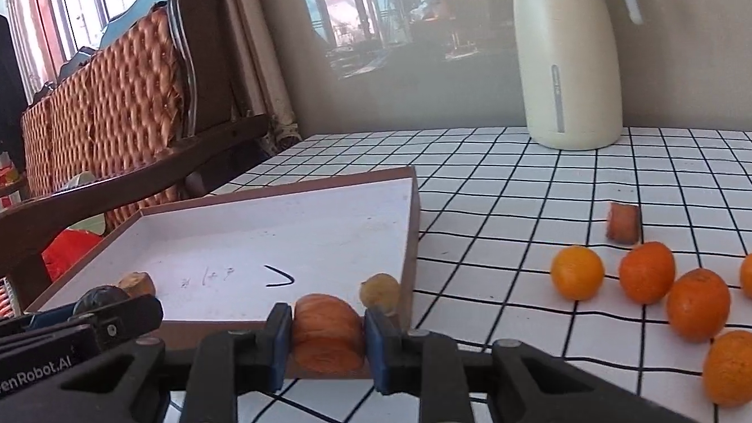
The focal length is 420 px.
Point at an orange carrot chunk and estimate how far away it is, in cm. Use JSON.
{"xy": [326, 329], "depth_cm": 12.3}
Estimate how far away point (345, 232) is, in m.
0.39
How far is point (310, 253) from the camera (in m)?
0.37
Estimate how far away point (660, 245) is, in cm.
19.5
